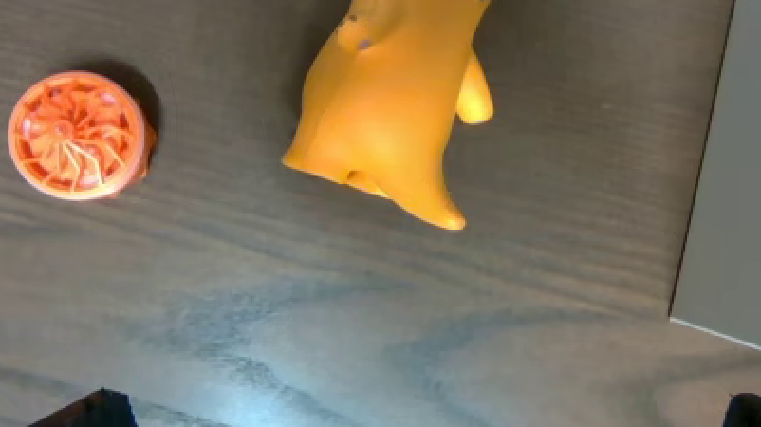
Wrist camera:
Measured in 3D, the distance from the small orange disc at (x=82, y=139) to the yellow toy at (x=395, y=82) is 129 mm.
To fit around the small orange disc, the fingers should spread 51 mm.
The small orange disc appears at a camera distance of 244 mm.
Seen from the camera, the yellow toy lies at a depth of 219 mm.
